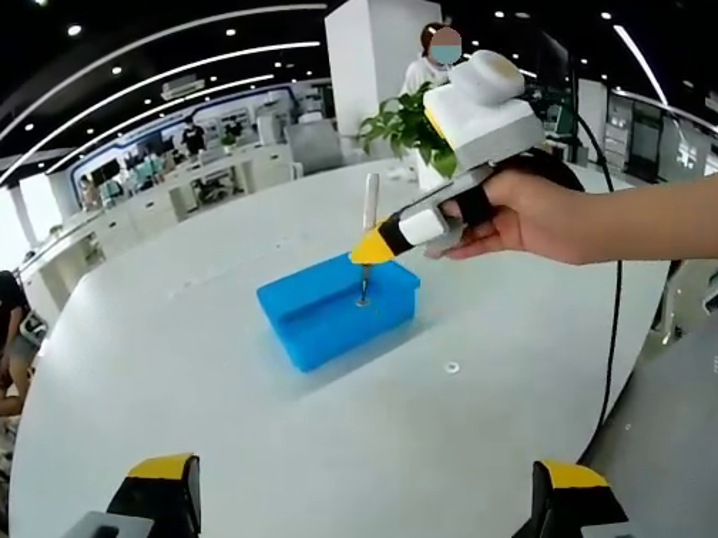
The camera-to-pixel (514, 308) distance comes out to 354 millimetres.
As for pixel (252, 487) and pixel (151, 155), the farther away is pixel (151, 155).
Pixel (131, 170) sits 3766 millimetres from the camera.
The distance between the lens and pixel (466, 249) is 245 millimetres.
